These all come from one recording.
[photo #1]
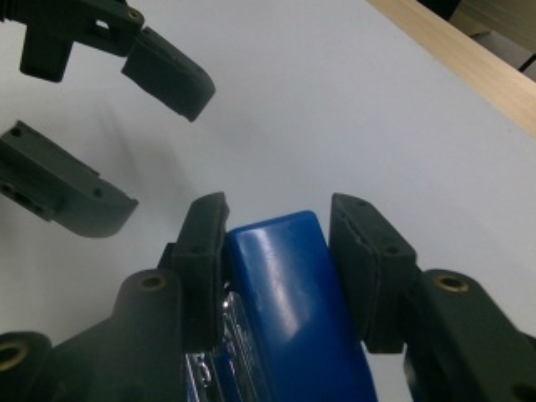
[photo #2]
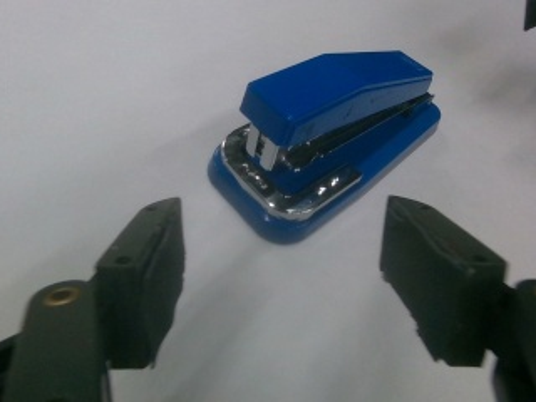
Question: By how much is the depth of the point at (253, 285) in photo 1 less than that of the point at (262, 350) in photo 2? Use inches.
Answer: 2 inches

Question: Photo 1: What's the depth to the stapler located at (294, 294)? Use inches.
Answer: 3 inches

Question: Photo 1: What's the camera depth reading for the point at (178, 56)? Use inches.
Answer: 6 inches

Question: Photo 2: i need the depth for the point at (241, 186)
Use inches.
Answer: 6 inches

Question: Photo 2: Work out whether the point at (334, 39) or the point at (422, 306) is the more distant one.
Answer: the point at (334, 39)

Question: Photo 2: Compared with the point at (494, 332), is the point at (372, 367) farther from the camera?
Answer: yep

